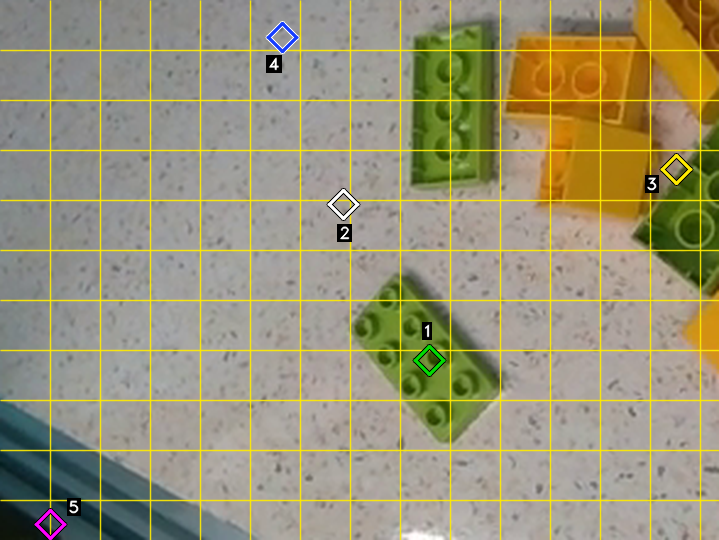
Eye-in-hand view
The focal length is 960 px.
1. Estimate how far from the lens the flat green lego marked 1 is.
It's about 0.37 metres away.
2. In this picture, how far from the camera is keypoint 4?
Close to 0.45 metres.
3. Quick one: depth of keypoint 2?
Close to 0.42 metres.
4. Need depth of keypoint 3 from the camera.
Around 0.33 metres.
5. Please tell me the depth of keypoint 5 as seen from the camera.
0.50 metres from the camera.
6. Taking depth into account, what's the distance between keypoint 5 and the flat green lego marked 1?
They're about 0.24 metres apart.
